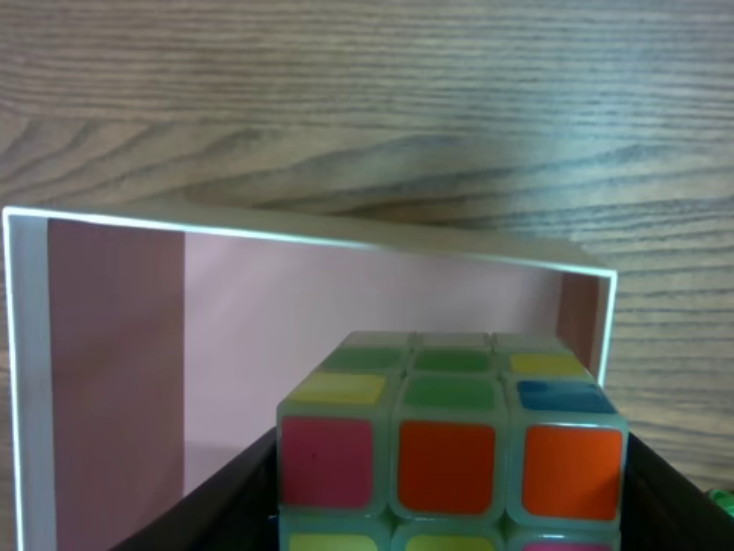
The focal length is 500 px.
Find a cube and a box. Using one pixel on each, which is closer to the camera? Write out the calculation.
Cube: pixel (450, 410), depth ≈ 7.9 cm
Box: pixel (184, 305), depth ≈ 24.9 cm
Comparison: 7.9 < 24.9
Answer: cube
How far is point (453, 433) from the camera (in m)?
0.077
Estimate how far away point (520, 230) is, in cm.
22.9
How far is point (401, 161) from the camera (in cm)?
23.0
